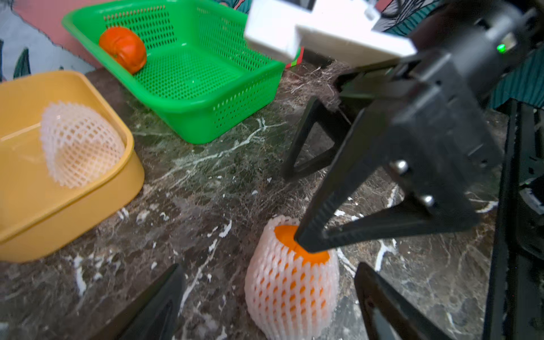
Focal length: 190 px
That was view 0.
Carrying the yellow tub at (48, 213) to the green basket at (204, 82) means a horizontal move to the right in the frame.
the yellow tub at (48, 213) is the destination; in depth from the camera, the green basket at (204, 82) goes closer
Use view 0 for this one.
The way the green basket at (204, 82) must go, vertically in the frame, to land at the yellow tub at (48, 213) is down.
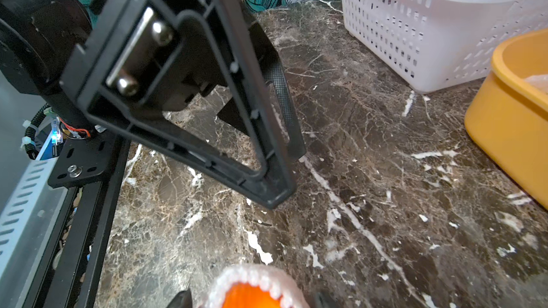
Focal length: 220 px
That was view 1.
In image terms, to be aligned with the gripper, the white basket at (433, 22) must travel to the left.
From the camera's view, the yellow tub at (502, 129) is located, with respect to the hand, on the right.
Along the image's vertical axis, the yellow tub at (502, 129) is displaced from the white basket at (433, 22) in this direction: down.
